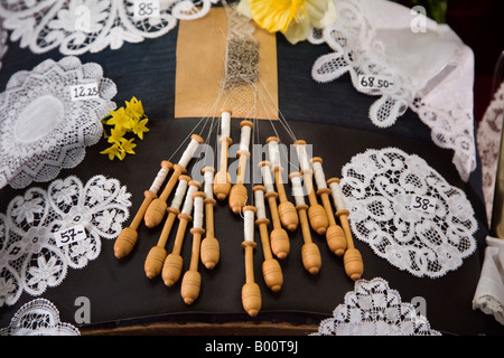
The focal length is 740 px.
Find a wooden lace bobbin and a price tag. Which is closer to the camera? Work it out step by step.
Wooden lace bobbin: at (193, 271), depth ≈ 61.4 cm
Price tag: at (375, 82), depth ≈ 74.9 cm
Comparison: 61.4 < 74.9
Answer: wooden lace bobbin
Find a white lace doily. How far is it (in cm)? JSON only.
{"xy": [408, 212], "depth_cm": 67.8}
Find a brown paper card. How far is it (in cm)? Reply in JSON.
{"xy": [212, 72], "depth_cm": 74.1}
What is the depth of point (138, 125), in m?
0.700
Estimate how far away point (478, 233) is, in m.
0.690
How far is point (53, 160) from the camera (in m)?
0.696
